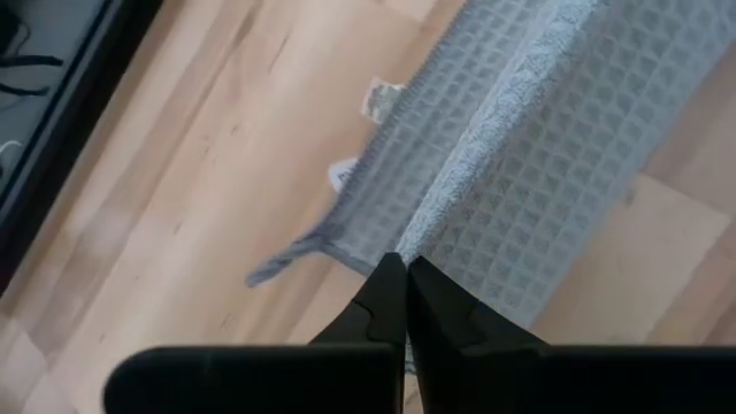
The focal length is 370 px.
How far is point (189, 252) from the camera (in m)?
0.19
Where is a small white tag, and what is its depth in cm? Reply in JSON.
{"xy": [382, 93], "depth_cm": 16.4}
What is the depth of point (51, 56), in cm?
21.8
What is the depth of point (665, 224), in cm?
12.7
